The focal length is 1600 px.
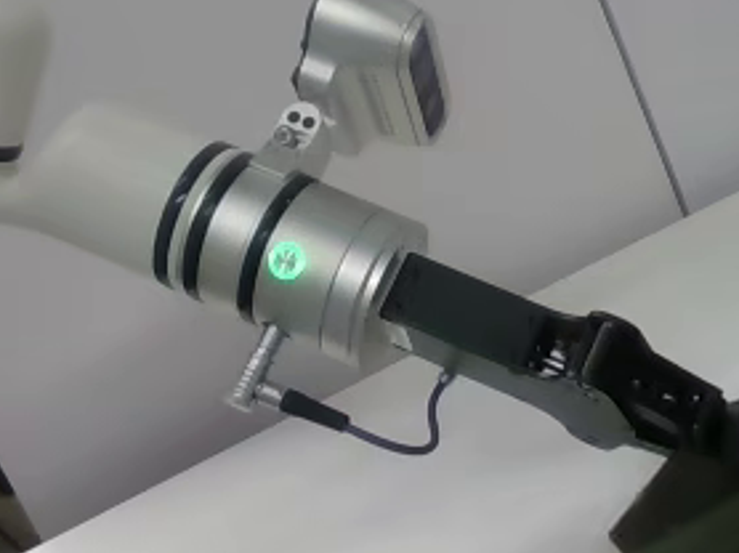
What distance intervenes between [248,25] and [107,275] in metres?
0.15

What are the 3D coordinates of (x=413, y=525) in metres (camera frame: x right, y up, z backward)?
(0.019, -0.103, -0.676)

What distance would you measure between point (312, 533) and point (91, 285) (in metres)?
0.21

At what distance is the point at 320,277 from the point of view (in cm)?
51.6

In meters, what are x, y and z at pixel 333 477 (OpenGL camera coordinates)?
(-0.016, -0.093, -0.762)

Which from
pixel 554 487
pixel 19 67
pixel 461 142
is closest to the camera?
pixel 19 67

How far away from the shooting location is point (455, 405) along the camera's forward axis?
0.77m

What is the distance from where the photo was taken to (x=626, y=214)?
2.932 feet

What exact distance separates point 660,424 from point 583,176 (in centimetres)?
37.0

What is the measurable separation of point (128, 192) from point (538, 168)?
0.39 meters

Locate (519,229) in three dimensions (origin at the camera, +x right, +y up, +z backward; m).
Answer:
(0.083, 0.026, -0.886)

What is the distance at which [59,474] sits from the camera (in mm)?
881

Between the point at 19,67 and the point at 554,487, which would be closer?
the point at 19,67

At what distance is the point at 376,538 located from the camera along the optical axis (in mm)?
681

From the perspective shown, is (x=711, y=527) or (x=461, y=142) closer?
(x=711, y=527)

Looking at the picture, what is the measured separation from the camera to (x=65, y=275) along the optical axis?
85.2 cm

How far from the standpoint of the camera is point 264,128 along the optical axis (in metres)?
0.85

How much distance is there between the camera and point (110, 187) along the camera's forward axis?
528 millimetres

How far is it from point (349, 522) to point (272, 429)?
156mm

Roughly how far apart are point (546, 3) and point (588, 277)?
0.492ft

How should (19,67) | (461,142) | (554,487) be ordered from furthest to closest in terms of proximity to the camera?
(461,142), (554,487), (19,67)

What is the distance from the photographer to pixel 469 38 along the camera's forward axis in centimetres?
85.6
